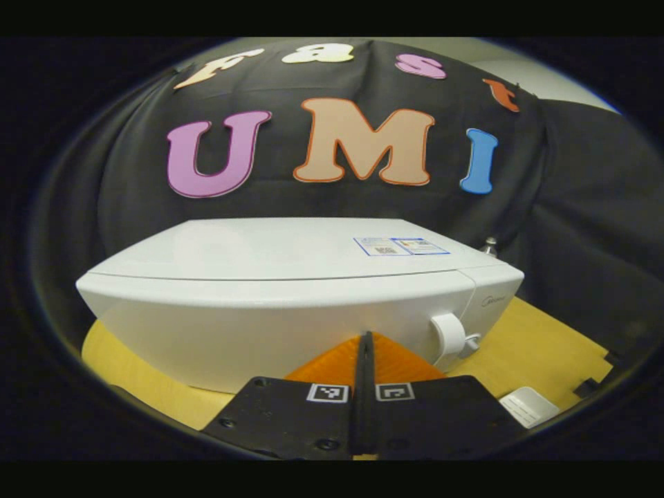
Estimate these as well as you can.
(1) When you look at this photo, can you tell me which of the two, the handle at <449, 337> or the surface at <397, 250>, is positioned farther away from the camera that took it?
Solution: The surface at <397, 250> is deeper.
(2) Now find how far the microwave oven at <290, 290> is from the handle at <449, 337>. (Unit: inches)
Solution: About 4.5 inches apart.
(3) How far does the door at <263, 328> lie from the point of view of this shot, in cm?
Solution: Maybe 11.8 centimetres.
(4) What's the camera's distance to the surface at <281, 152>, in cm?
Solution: 47.6 centimetres.
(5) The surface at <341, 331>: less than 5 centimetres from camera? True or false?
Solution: False.
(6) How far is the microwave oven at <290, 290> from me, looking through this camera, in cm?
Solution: The depth is 12.2 centimetres.
